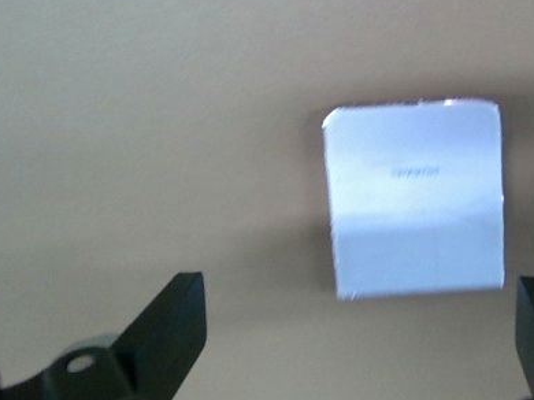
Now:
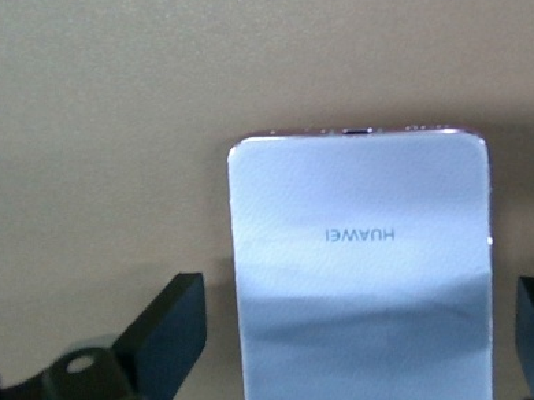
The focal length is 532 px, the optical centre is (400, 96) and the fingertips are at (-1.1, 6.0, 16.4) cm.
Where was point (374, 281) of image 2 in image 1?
[424, 202]
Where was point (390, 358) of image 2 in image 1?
[435, 254]
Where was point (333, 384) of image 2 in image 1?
[401, 272]
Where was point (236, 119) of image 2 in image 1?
[321, 95]
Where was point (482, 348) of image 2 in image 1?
[497, 246]
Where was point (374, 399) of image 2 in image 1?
[425, 281]
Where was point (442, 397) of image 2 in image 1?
[471, 279]
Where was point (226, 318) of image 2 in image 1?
[319, 238]
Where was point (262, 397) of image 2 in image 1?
[348, 282]
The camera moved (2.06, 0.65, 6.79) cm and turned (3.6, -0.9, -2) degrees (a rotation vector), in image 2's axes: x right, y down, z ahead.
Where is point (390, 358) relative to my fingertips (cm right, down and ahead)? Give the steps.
In image 1: (435, 254)
Lens distortion: small
With the camera's turn undone = (435, 254) rotated by (-3.6, 0.9, 2) degrees = (438, 293)
Disparity in y = 293 − 358 = -65 px
Pixels from centre = 293 − 96 = 197 px
Depth = (focal length × move down − pixels from centre × move ahead) / disparity = (532 × 0.65 − 197 × 6.79) / (-65) = (345.8 − 1337.63) / (-65) = -991.83 / (-65) = 15.3 cm
Right of the camera = (x − centre x) × depth / focal length = (390 − 400) × 15.3 / 532 = -0.3 cm
Down from the camera = (y − centre y) × depth / focal length = (358 − 96) × 15.3 / 532 = 7.5 cm
Offset = (right, down, depth) − fingertips = (-0.3, 7.5, 15.3) − (-1.1, 6.0, 16.4) = (0.8, 1.5, -1.1) cm
Is that point where the fingertips would close? maybe
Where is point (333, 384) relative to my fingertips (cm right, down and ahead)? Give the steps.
In image 1: (401, 272)
Lens distortion: small
With the camera's turn undone = (401, 272) rotated by (-3.6, 0.9, 2) degrees = (403, 310)
Disparity in y = 310 − 384 = -74 px
Pixels from centre = 310 − 96 = 214 px
Depth = (focal length × move down − pixels from centre × move ahead) / disparity = (532 × 0.65 − 214 × 6.79) / (-74) = (345.8 − 1453.06) / (-74) = -1107.26 / (-74) = 15.0 cm
Right of the camera = (x − centre x) × depth / focal length = (333 − 400) × 15.0 / 532 = -1.9 cm
Down from the camera = (y − centre y) × depth / focal length = (384 − 96) × 15.0 / 532 = 8.1 cm
Offset = (right, down, depth) − fingertips = (-1.9, 8.1, 15.0) − (-1.1, 6.0, 16.4) = (-0.8, 2.1, -1.4) cm
Is that point where the fingertips would close? no
